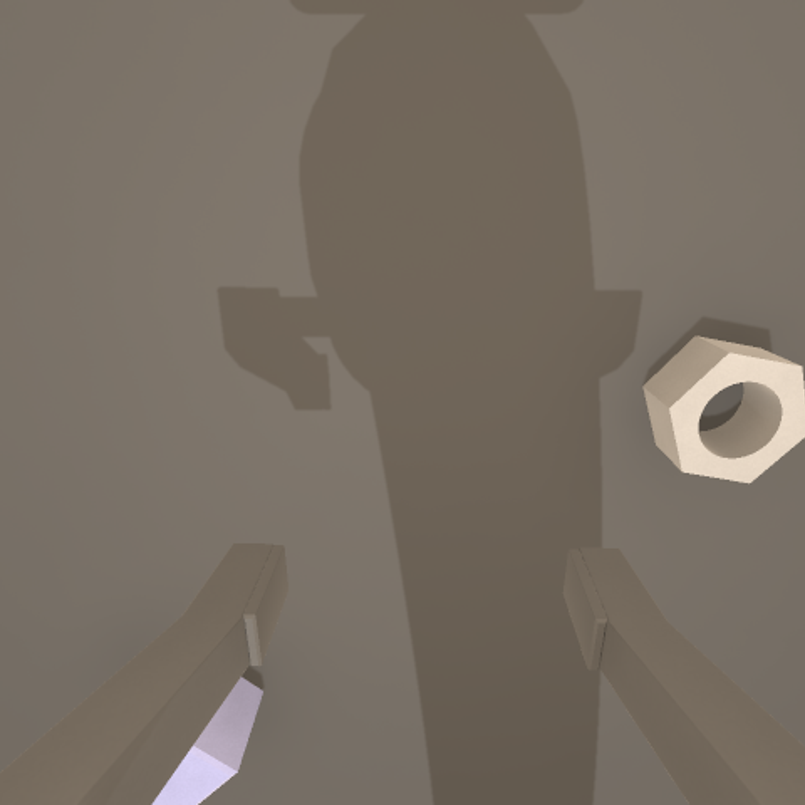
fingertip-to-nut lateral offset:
10 centimeters right
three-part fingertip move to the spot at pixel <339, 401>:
3 centimeters left, then 1 centimeter up, then 7 centimeters forward
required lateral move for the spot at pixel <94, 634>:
left
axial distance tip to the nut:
6 centimeters
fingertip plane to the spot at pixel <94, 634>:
6 centimeters
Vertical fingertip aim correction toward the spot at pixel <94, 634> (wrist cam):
down
